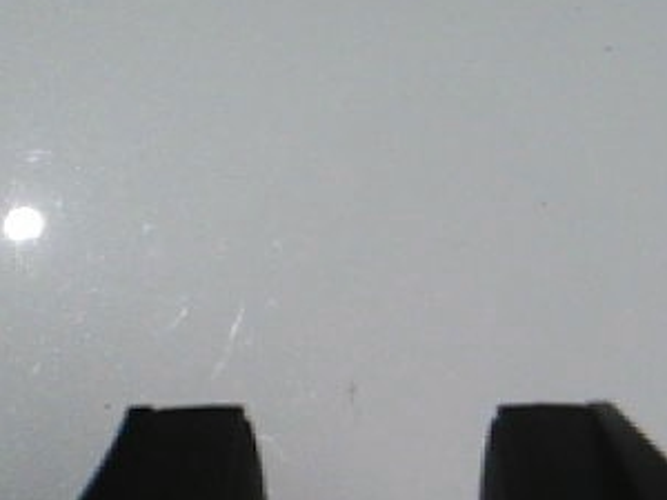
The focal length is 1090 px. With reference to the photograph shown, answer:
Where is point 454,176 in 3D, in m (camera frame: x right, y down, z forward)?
(0.045, -0.027, 0.404)

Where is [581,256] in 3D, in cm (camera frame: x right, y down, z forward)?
(8.9, 0.2, 39.1)

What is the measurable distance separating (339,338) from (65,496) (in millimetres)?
99

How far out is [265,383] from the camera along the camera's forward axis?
14.09 inches

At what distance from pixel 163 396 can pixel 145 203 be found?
0.073 m

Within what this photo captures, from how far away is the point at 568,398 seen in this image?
36.3cm

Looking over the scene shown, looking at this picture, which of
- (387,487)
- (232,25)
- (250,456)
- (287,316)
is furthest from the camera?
(232,25)

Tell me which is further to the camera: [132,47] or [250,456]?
[132,47]

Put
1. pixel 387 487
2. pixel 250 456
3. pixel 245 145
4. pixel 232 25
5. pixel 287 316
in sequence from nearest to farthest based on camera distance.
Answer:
1. pixel 250 456
2. pixel 387 487
3. pixel 287 316
4. pixel 245 145
5. pixel 232 25

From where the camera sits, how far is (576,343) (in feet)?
1.224

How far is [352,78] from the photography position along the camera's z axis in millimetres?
424

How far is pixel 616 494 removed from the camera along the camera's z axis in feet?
0.318

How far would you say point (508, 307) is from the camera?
378 mm

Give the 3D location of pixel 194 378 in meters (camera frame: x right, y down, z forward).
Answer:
(-0.045, 0.042, 0.357)

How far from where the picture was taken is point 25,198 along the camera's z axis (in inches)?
15.23

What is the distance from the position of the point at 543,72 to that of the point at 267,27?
11.2 cm

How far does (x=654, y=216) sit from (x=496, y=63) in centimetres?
8.8

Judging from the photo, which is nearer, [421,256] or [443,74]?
[421,256]

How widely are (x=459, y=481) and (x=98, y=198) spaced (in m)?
0.158

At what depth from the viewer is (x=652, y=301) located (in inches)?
15.10

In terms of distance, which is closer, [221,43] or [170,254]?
[170,254]

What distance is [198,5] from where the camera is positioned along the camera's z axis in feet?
1.437
